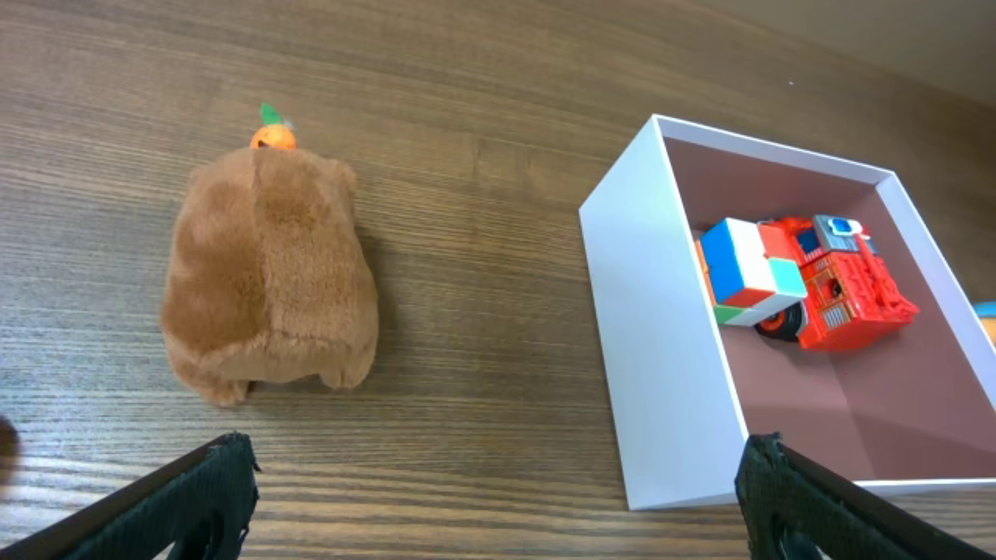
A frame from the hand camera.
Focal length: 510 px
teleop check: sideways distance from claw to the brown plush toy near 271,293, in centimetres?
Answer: 7.7 to the left
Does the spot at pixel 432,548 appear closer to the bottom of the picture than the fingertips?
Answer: yes
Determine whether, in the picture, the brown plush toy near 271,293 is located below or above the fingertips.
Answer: above
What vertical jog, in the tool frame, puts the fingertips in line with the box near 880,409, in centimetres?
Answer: 13.6 down
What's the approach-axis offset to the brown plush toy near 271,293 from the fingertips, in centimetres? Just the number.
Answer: 8.3
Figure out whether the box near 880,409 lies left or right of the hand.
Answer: right
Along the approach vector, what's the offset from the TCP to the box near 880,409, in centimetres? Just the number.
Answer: 17.3
